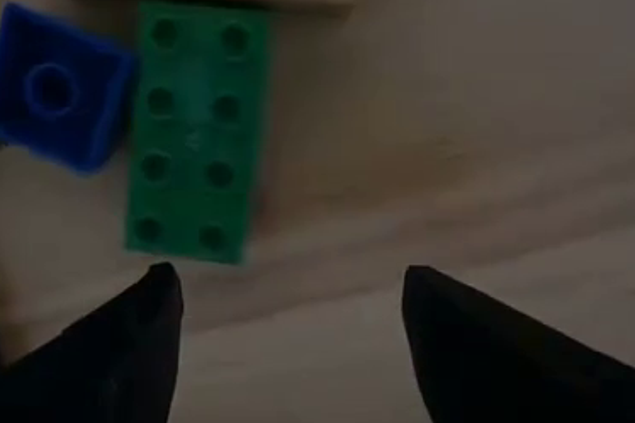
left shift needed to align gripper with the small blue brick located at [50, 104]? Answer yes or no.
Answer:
Yes.
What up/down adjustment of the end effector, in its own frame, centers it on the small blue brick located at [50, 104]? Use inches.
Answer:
The gripper's vertical error to the small blue brick located at [50, 104], expressed in its own frame, is 1.2 in up.
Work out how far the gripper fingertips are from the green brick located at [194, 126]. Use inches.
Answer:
About 2.0 in from the green brick located at [194, 126].
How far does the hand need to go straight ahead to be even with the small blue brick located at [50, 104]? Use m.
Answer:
0.040 m from the fingertips.
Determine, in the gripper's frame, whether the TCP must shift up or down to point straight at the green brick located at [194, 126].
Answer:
In the gripper's own frame, the vertical direction toward the green brick located at [194, 126] is up.
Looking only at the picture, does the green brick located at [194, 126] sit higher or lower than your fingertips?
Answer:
In the picture, the green brick located at [194, 126] appears higher than the fingertips.
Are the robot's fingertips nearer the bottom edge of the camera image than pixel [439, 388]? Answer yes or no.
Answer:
No.
